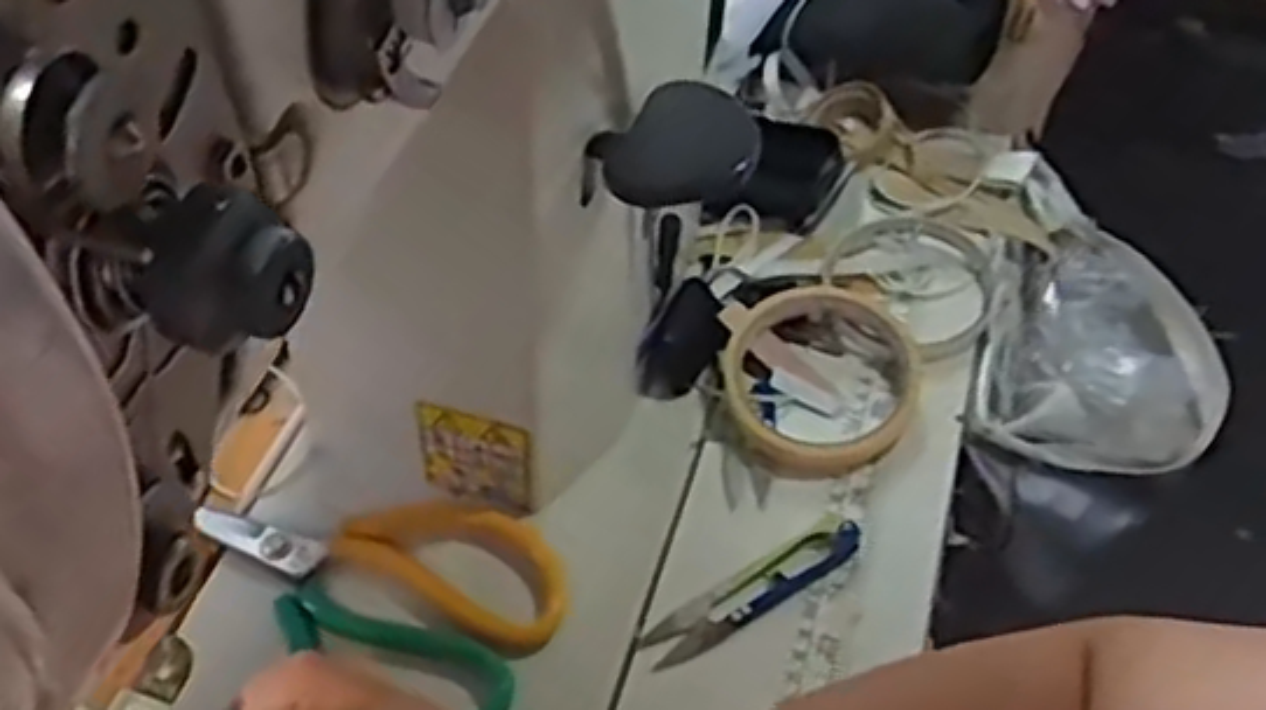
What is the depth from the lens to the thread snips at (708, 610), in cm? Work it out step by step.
Edge pixels: (655, 666), (860, 535)
True span parallel to the image plane ≈ 10.2 cm
Span in the image = √((860 - 655)² + (666 - 535)²) = 243 px
Focal length ≈ 1310 px
Depth = focal length · true span / span in the image = 1310 · 10.2 / 243 = 55.0 cm
